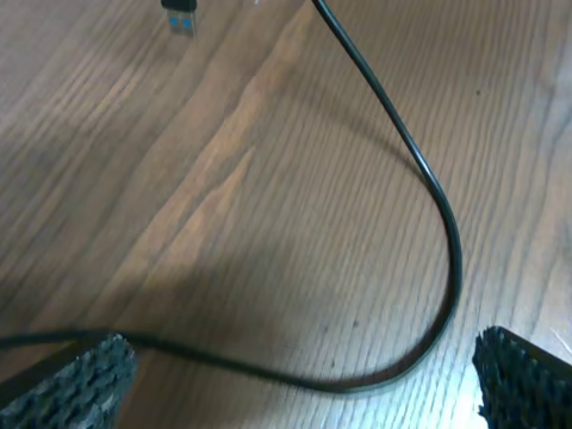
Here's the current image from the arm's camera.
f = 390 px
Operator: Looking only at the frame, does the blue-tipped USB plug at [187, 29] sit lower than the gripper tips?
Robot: No.
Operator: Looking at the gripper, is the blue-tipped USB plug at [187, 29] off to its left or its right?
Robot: Confirmed: left.
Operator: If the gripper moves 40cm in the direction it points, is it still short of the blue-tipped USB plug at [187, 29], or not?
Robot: No.
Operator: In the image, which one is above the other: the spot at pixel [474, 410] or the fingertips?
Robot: In the image, the fingertips are above the spot at pixel [474, 410].
